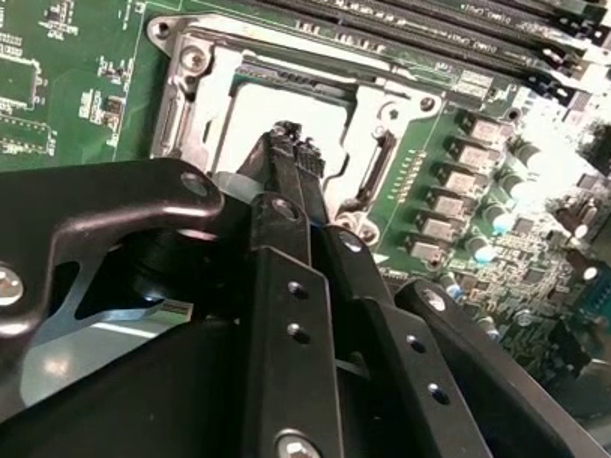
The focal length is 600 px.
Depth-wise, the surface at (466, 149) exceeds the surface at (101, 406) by 5.9 inches.
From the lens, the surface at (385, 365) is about 3.6 inches away.
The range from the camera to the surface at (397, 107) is 8.0 inches.
